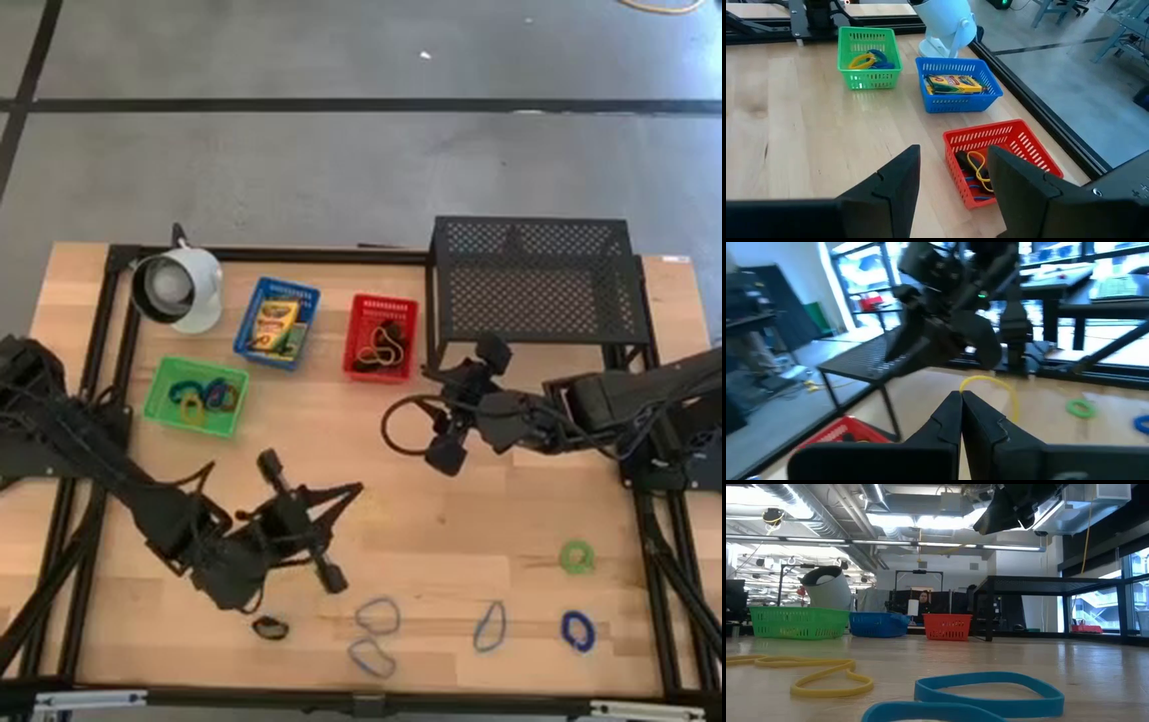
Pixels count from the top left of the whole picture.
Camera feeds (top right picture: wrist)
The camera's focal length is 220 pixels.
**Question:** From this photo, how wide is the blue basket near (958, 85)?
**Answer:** 155 mm

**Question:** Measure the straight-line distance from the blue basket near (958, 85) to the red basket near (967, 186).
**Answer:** 216 mm

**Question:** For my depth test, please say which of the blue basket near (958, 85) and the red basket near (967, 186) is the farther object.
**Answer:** the blue basket

